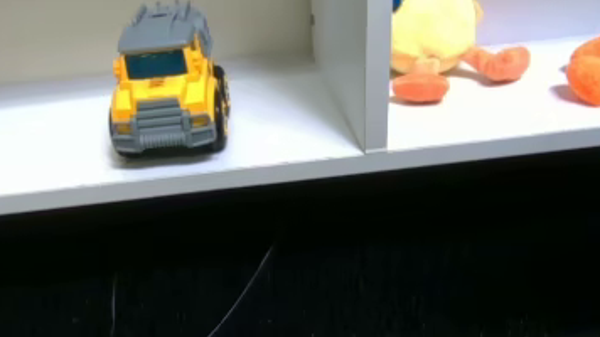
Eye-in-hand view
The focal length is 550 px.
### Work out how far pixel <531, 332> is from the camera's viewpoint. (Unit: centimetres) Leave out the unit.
30.3

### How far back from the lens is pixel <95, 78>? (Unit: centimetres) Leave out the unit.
43.7

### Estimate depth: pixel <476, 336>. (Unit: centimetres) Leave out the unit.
30.3

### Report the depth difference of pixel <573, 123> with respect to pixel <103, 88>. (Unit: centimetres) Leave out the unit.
-9.4

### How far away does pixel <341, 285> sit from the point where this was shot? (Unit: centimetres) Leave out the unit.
34.4

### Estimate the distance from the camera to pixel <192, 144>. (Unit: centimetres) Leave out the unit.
29.5

